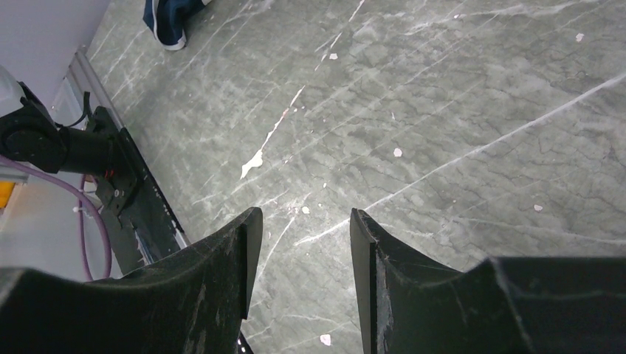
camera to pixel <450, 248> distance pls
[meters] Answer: Roughly 0.218 meters from the viewpoint.
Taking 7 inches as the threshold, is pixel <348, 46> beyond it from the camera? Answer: yes
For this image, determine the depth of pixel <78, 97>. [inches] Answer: The depth is 23.2 inches.
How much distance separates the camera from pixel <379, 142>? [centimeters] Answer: I'd estimate 25.7 centimeters.
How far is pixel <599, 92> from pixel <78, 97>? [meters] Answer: Best guess: 0.740 meters.
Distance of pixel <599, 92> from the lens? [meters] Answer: The depth is 0.187 meters.
